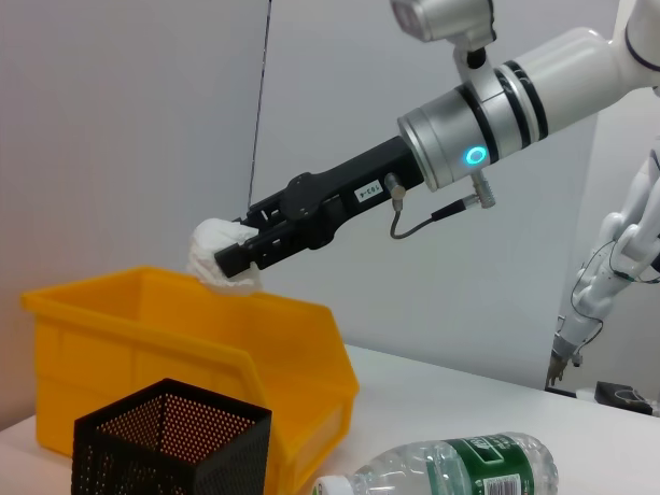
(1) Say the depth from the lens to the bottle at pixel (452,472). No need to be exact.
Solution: About 17 inches.
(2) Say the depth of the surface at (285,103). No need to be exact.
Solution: About 33 inches.
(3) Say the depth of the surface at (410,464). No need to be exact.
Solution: About 17 inches.
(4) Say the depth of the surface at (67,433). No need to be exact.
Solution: About 19 inches.
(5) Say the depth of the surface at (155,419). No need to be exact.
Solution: About 15 inches.
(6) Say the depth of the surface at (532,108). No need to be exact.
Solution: About 16 inches.
